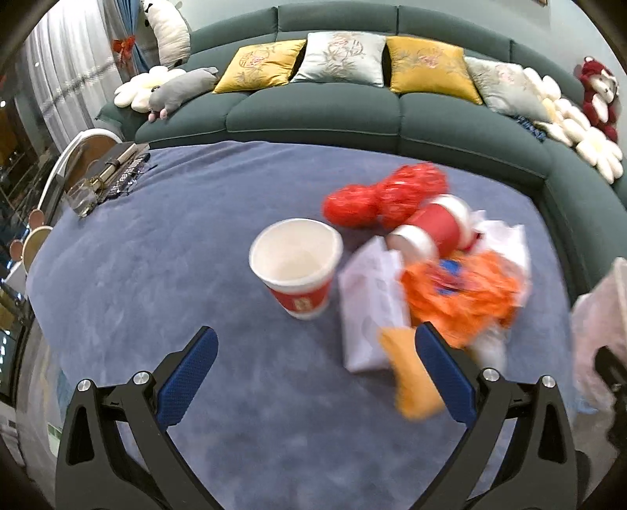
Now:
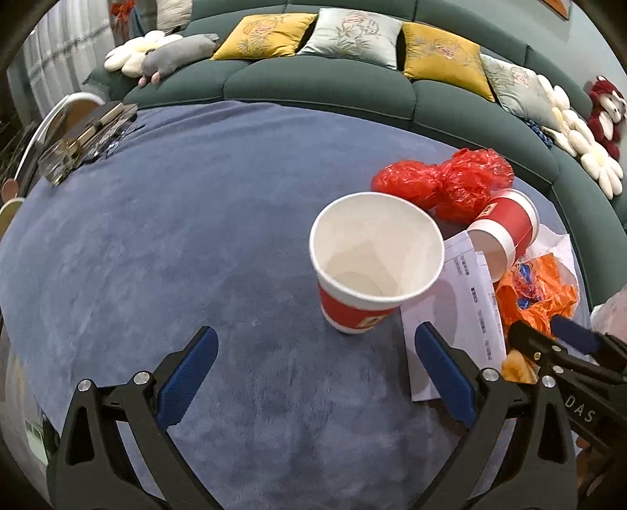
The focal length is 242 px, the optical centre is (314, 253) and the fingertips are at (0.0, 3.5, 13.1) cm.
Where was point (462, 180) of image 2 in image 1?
[391, 195]
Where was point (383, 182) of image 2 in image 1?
[325, 206]
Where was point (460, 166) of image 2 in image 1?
[391, 183]
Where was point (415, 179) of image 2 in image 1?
[350, 200]
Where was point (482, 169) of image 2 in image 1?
[411, 183]
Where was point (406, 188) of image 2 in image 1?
[342, 208]
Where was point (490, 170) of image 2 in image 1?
[421, 182]
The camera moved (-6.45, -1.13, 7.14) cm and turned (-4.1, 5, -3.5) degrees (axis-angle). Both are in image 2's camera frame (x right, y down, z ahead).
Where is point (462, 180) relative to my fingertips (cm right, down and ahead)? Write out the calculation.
Same point in image 1: (391, 195)
Lens distortion: too large to triangulate
Estimated depth ≈ 18.1 cm
Right of the camera ≈ 13.3 cm
Down from the camera ≈ -6.6 cm
From the fingertips = (right, down, depth) - fingertips = (13.3, -6.6, 18.1) - (0.0, 3.5, 13.1) = (13.3, -10.1, 5.0) cm
Would closing now pinch that exact spot? no
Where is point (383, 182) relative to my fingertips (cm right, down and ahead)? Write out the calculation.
Same point in image 1: (325, 206)
Lens distortion: small
Without the rotation = (325, 206) rotated by (4.1, -5, 3.5) degrees = (307, 188)
Shift in x = 307 - 383 = -76 px
Pixels from centre = 307 - 314 = -7 px
Depth = (focal length * move right - pixels from centre * move ahead) / shift = (242 * (-6.45) - (-7) * 7.14) / (-76) = (-1560.9 - (-49.98)) / (-76) = -1510.92 / (-76) = 19.9 cm
Right of the camera ≈ 6.1 cm
Down from the camera ≈ -6.3 cm
From the fingertips = (right, down, depth) - fingertips = (6.1, -6.3, 19.9) - (0.0, 3.5, 13.1) = (6.1, -9.8, 6.8) cm
Would closing now pinch that exact spot? no
